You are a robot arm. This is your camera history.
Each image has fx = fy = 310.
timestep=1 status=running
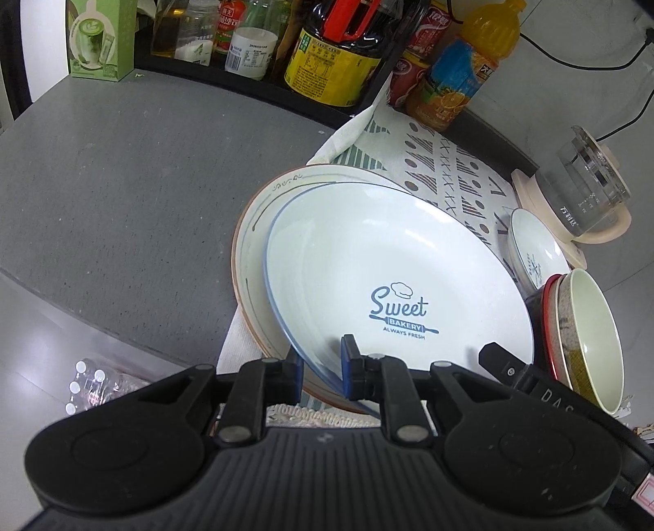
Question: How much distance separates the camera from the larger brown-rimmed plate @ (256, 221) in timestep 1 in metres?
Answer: 0.188 m

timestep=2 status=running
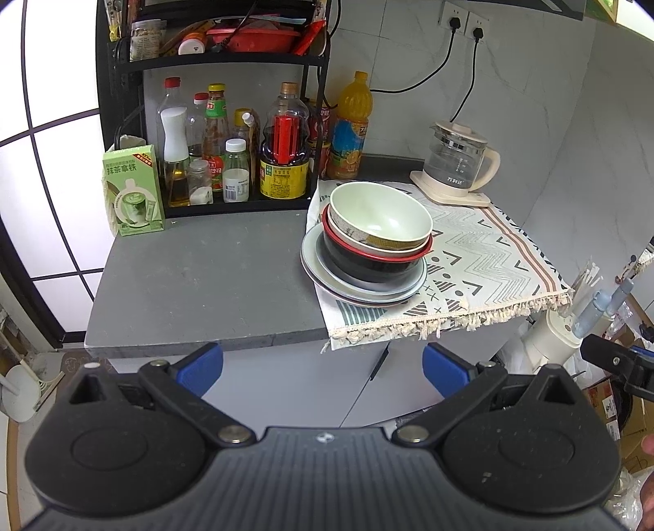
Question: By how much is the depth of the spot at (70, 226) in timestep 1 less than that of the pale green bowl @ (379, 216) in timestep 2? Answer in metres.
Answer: 0.297 m

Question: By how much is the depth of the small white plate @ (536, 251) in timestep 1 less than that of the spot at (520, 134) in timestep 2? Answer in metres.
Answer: 0.462 m

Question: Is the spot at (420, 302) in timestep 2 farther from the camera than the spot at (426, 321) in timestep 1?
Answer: Yes

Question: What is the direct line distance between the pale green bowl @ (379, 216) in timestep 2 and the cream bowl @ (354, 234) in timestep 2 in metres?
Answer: 0.120 m

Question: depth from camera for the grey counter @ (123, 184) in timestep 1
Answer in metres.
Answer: 0.206 m

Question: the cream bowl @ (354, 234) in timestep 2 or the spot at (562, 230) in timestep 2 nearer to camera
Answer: The cream bowl @ (354, 234) in timestep 2

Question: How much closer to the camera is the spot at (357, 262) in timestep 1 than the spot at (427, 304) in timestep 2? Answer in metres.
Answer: 0.251 m

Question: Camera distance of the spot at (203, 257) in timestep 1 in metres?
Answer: 0.207 m

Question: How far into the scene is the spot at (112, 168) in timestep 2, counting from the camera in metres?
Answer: 0.396 m

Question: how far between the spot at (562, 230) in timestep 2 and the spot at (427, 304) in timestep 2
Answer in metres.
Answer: 1.038 m

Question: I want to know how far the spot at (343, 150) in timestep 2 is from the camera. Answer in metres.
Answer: 0.676 m

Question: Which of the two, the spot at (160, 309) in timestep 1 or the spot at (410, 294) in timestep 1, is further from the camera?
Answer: The spot at (410, 294) in timestep 1

